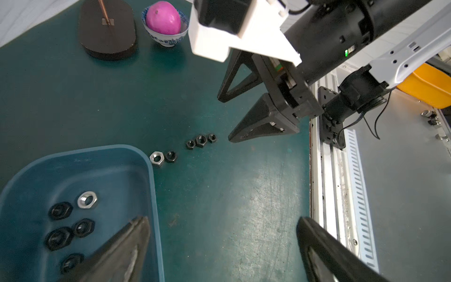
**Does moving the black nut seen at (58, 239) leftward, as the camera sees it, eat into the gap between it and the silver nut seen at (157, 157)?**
No.

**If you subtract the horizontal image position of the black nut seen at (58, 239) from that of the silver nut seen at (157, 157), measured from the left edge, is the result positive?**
Yes.

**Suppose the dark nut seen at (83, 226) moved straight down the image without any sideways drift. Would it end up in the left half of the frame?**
Yes.

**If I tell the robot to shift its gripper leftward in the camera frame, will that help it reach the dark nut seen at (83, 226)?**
Yes.

